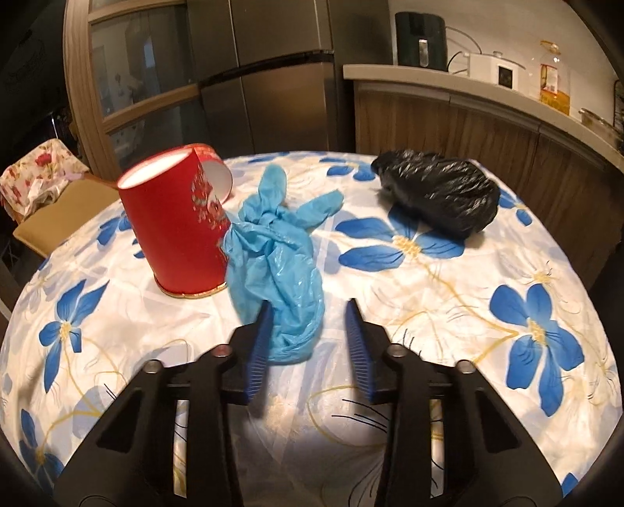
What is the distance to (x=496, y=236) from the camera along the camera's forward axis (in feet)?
0.561

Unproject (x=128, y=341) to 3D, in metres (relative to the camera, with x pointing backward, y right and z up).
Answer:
(-0.112, -0.117, -0.061)

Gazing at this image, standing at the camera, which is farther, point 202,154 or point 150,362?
point 202,154

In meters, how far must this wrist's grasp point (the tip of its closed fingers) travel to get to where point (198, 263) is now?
0.072

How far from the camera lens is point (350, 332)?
0.107 metres

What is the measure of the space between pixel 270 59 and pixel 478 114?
661mm

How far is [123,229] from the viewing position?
0.217 m

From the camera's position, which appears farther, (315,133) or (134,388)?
(315,133)

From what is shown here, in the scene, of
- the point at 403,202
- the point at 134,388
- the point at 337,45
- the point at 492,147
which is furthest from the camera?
the point at 337,45

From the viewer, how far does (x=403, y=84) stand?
54.3 centimetres

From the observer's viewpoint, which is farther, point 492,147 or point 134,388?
point 492,147

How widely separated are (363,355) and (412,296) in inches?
2.34

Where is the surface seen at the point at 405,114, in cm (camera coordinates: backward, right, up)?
(-60.4, 29.6, 40.9)

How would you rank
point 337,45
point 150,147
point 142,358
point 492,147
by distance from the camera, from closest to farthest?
point 142,358
point 492,147
point 337,45
point 150,147

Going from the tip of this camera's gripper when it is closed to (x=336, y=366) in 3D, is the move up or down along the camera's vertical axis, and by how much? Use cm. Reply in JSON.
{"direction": "down", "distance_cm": 2.0}

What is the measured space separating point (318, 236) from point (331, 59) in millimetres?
677

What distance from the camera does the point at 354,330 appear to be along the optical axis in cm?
10.1

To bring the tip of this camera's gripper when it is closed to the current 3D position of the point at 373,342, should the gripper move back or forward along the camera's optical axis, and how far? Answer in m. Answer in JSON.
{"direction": "back", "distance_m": 0.043}

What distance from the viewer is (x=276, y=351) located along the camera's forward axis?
0.339 feet

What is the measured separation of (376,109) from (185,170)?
734mm

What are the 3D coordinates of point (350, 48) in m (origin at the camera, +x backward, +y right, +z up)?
(-0.580, 0.138, 0.672)

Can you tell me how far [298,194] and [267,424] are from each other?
0.648 ft

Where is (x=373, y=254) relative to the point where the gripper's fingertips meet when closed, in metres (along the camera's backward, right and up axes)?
(-0.026, 0.042, 0.032)

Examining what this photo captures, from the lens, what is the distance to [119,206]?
28.8 cm

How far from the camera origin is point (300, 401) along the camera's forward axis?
91 millimetres

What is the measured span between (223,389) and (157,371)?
0.083 feet

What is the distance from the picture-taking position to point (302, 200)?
221mm
